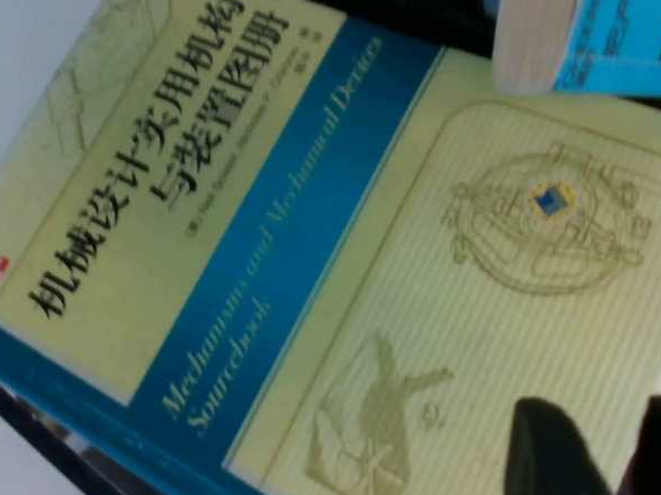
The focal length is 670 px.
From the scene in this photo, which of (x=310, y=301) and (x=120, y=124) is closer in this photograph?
(x=310, y=301)

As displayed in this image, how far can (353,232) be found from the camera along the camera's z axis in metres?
0.249

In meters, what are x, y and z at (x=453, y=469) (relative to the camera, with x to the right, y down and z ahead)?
(0.039, 0.071, 0.214)

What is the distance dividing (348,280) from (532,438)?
0.483 feet

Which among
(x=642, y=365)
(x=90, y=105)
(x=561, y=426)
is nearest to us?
(x=561, y=426)

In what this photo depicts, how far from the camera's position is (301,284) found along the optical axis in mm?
247

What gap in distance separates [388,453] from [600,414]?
2.64 inches

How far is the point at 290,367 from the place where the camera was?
9.35 inches

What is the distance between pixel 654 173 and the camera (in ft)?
0.757

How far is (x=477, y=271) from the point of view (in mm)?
233

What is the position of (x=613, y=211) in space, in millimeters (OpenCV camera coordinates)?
(95, -12, 230)

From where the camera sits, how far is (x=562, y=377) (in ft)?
0.707

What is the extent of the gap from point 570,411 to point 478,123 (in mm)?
107

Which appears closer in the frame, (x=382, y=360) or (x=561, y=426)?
(x=561, y=426)

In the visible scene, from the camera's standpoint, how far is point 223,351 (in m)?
0.245

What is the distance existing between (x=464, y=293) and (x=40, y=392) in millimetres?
163

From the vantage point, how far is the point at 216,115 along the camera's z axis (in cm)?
27.9

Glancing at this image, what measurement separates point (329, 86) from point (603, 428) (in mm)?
160

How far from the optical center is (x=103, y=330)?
259 millimetres

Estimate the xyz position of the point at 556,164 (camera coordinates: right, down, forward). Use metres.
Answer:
(0.079, -0.029, 0.240)

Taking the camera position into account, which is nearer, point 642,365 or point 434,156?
point 642,365

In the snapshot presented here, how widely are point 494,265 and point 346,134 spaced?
7.7cm

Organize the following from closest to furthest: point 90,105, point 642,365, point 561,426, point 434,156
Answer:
point 561,426, point 642,365, point 434,156, point 90,105
